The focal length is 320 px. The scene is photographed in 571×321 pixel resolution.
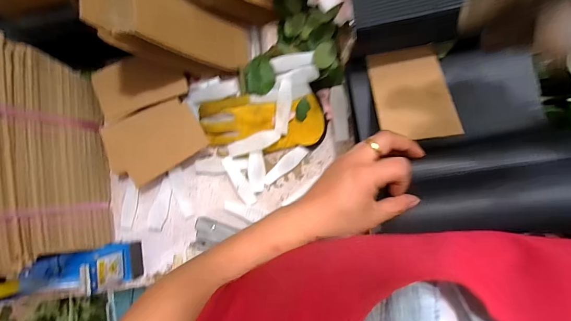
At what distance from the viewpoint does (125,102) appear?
0.52 metres

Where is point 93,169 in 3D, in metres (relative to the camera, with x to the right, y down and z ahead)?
(-0.320, 0.014, 0.536)

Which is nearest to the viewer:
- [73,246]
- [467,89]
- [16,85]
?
[467,89]

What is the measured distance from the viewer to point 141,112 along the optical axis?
51.9 cm

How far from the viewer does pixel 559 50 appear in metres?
0.18

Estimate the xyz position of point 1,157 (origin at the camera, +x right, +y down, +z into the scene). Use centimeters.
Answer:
(-34.5, -0.3, 39.1)

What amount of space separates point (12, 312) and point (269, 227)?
2.12 meters

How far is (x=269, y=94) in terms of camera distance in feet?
1.69

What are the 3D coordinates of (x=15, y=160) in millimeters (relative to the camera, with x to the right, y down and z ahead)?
(-342, 0, 406)

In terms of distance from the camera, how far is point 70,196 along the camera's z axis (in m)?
0.48

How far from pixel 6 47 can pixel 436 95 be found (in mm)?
538

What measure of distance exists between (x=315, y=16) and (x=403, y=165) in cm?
33.6

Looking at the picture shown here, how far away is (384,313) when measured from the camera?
15.1cm

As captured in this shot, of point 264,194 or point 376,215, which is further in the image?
point 264,194

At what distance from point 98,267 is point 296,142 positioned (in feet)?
1.13

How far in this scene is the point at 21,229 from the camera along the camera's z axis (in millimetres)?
397

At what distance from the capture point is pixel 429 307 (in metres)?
0.14

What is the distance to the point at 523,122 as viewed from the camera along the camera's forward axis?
36.5cm

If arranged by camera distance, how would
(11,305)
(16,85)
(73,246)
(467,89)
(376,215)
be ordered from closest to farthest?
1. (376,215)
2. (467,89)
3. (16,85)
4. (73,246)
5. (11,305)

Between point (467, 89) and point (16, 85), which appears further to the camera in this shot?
point (16, 85)

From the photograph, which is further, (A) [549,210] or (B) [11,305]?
(B) [11,305]

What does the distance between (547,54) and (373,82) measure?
0.683 ft

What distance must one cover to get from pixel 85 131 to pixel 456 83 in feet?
1.82
